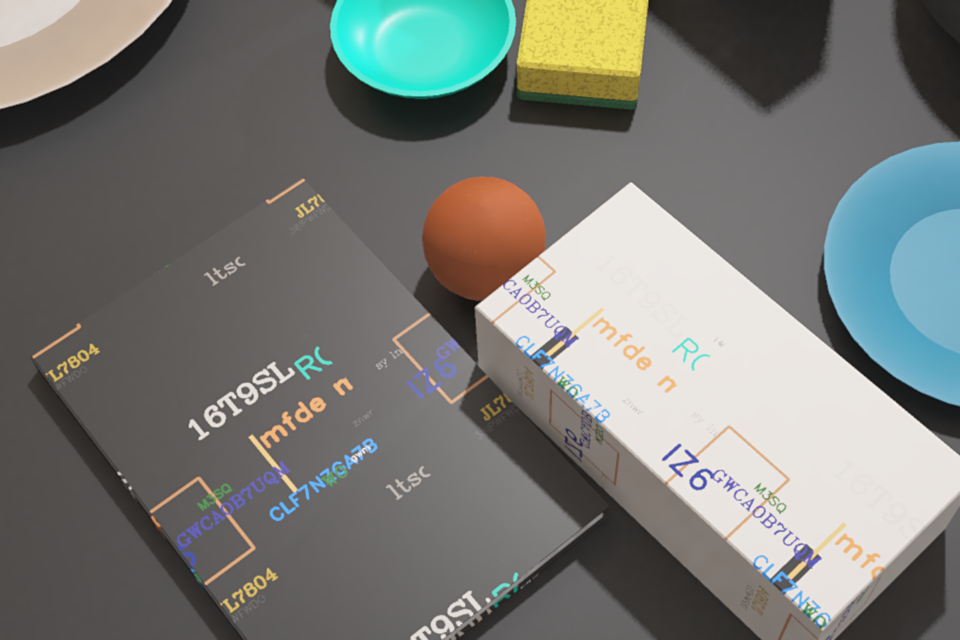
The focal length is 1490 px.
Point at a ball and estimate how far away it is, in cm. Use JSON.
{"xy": [481, 235], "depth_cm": 65.7}
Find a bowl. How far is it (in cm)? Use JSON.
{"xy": [422, 42], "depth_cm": 77.6}
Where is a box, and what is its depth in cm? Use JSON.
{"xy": [717, 420], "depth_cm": 60.3}
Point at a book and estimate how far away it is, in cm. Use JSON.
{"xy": [317, 437], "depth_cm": 65.3}
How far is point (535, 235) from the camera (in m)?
0.669
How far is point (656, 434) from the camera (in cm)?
60.0
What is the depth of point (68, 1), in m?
0.797
